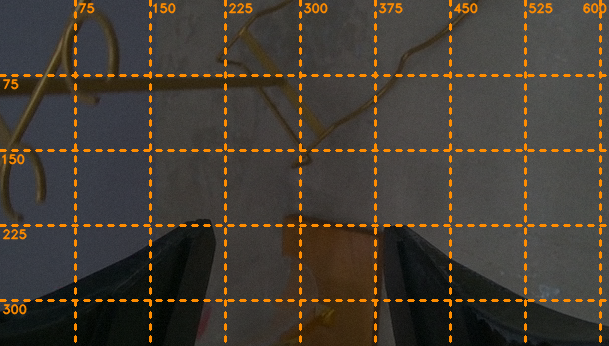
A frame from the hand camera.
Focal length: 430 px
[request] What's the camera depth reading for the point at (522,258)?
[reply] Looks like 0.398m.
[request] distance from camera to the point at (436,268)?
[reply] 0.106m.
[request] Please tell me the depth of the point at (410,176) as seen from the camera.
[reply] Close to 0.443m.
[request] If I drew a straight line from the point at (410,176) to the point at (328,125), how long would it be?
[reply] Roughly 0.107m.
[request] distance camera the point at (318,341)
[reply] Looks like 0.505m.
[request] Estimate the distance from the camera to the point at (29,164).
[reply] Estimated at 0.497m.
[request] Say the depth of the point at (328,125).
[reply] The depth is 0.483m.
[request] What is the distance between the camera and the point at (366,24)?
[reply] I'd say 0.442m.
